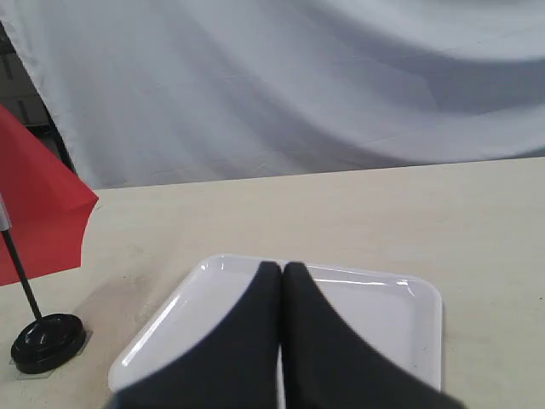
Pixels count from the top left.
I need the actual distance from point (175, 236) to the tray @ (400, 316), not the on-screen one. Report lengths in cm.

30.5

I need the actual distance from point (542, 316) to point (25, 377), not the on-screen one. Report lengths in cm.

45.3

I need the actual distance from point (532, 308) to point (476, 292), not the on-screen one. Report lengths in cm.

4.6

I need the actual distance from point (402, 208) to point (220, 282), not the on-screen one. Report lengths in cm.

25.5

